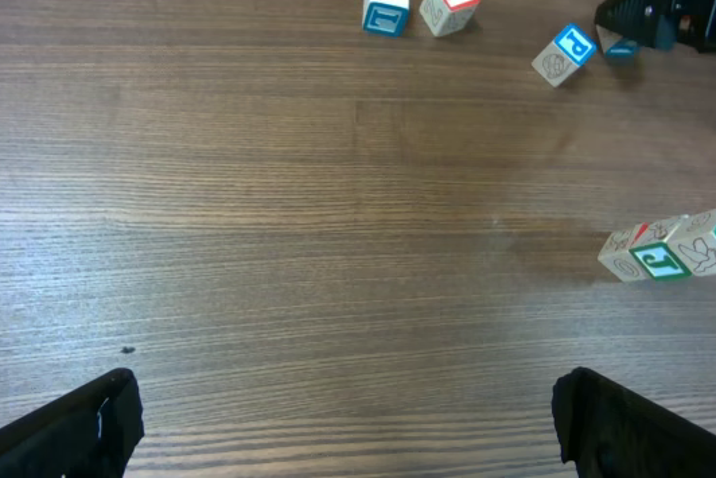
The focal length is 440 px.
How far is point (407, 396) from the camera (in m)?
0.283
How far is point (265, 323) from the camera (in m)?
0.277
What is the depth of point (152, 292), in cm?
26.9
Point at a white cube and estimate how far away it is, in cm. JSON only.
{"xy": [448, 19], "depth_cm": 33.7}
